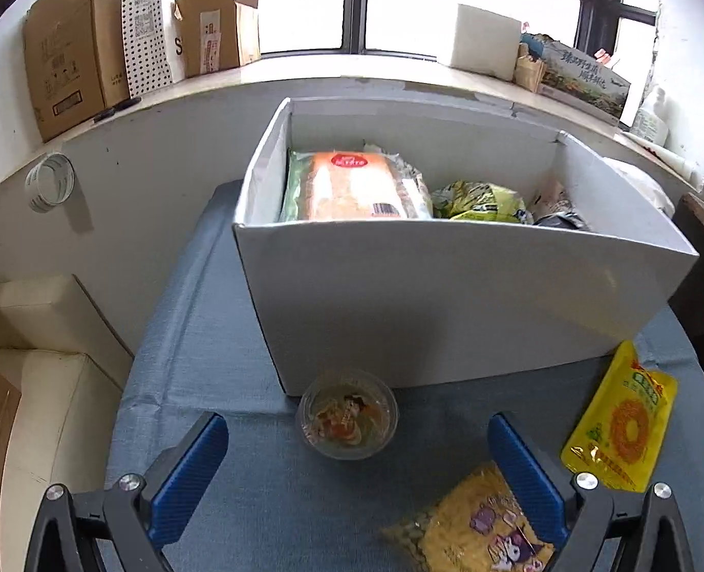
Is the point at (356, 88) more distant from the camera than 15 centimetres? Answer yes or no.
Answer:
yes
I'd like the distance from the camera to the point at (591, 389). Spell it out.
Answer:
eighteen centimetres
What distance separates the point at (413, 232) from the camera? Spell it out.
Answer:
ten centimetres
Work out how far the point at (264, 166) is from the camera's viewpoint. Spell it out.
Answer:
fifteen centimetres
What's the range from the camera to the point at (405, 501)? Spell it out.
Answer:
thirteen centimetres
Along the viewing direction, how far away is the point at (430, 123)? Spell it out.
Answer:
twenty-six centimetres
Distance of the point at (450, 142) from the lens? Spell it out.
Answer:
twenty-seven centimetres
